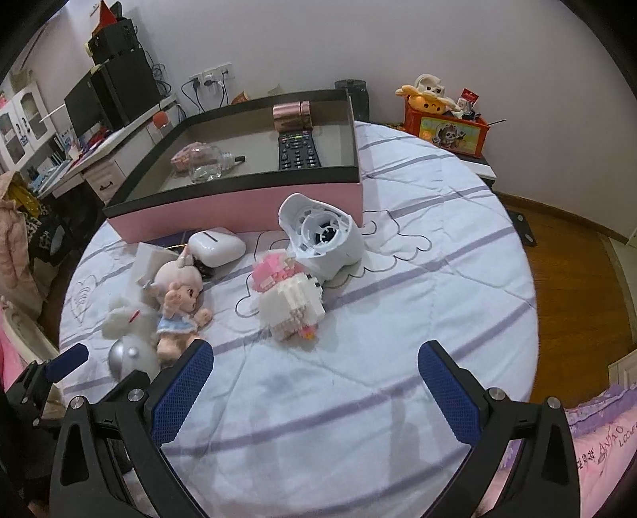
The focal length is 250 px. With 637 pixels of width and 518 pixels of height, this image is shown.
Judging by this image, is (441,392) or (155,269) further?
(155,269)

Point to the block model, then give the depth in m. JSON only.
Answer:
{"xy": [289, 303], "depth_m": 0.136}

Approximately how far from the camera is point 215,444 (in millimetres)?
119

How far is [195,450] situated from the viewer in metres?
0.117

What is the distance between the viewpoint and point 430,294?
160 millimetres

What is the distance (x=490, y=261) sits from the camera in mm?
166

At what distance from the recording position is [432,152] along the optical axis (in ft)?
0.839

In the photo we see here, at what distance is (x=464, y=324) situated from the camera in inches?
5.64

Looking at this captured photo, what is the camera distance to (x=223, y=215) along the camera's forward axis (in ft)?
0.660

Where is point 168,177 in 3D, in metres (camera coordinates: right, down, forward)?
(-0.221, -0.145, 0.305)

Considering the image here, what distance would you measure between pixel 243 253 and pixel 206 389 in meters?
0.113

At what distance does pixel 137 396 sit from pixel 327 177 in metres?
0.168

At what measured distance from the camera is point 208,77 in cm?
81.0

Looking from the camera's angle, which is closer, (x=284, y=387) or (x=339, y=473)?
(x=339, y=473)

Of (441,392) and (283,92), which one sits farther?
(283,92)

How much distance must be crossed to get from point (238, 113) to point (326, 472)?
44.3 cm

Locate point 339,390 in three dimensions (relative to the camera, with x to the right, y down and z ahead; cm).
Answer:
(1.5, 6.9, 13.4)

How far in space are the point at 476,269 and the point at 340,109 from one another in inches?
11.42
